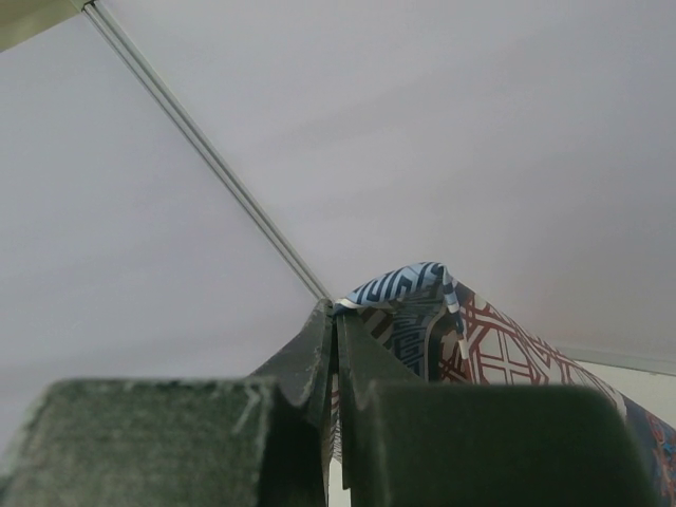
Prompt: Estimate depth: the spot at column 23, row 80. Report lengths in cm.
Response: 71.2 centimeters.

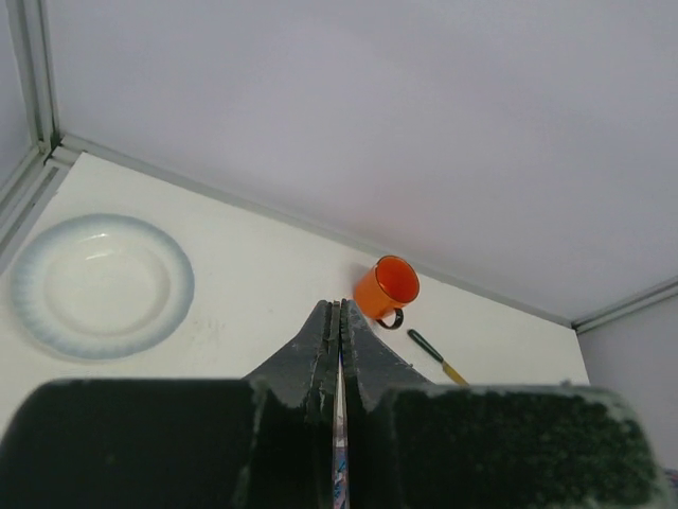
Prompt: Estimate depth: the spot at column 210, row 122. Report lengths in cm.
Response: 62.6 centimeters.

